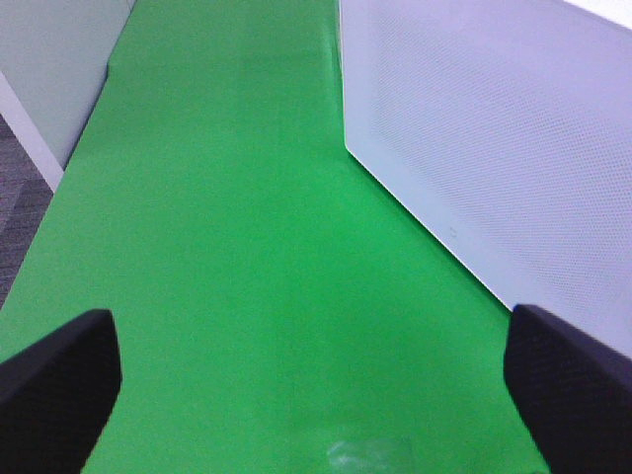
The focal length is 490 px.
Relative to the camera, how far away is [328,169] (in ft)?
1.838

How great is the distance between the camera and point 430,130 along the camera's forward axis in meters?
0.403

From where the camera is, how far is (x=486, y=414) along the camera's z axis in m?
0.356

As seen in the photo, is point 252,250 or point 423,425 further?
point 252,250

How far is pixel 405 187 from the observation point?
0.478m

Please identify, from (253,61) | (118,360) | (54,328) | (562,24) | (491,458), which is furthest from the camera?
(253,61)

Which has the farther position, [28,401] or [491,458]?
[491,458]

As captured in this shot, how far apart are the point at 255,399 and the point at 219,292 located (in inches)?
4.37

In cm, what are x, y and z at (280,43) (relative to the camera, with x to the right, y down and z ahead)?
(-5.3, -27.5, 78.5)

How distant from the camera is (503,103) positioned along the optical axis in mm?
319

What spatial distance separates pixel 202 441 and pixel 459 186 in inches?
10.98

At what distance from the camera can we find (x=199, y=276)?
47.1cm

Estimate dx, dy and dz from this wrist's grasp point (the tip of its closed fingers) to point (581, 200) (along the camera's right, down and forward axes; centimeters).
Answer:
(16.0, -4.0, 17.4)

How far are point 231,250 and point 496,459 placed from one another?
0.948 feet

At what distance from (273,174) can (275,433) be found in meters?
0.290

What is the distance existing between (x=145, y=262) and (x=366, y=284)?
0.728 ft

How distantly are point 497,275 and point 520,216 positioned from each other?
0.239ft

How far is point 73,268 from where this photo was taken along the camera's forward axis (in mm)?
493

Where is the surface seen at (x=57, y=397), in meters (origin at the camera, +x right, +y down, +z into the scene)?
(-0.049, 0.035, 0.094)

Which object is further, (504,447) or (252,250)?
(252,250)

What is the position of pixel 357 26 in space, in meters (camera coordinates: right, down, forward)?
(0.040, -0.171, 0.442)

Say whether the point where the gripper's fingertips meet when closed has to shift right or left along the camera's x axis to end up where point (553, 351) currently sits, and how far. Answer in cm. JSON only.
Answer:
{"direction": "right", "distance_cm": 4.9}

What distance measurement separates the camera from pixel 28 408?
3.33 inches

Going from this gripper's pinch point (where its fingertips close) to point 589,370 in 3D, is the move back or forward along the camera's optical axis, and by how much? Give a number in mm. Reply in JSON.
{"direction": "back", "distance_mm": 31}

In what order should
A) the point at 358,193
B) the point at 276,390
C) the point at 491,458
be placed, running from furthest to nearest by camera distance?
1. the point at 358,193
2. the point at 276,390
3. the point at 491,458

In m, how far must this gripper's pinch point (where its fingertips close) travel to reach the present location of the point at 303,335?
0.303

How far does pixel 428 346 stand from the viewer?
1.305 feet
